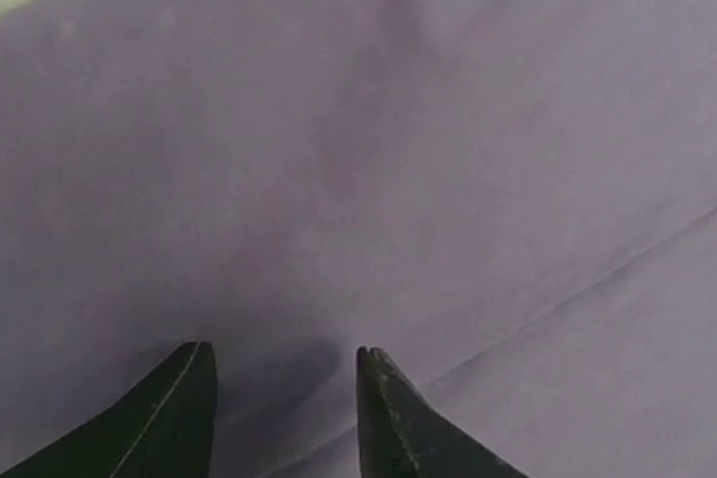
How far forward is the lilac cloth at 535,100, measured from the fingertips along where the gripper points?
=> 5.0 centimetres.
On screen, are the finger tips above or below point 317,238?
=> The finger tips appear below point 317,238 in the 2D image.
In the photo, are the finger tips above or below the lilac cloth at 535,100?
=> In the photo, the finger tips are below the lilac cloth at 535,100.
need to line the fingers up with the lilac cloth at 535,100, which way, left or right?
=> Confirmed: right.
